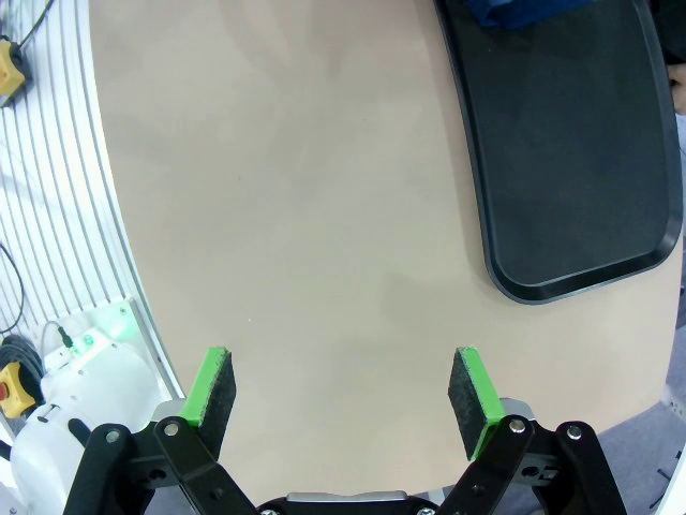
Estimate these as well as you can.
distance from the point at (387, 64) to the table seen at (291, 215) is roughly 15.1 centimeters
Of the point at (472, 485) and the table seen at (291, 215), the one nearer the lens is the point at (472, 485).
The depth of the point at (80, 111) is 41.5 centimeters.
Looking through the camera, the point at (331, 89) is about 29.6 centimeters away.
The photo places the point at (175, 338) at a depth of 35.5 centimeters.
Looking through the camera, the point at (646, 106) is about 29.4 centimeters away.
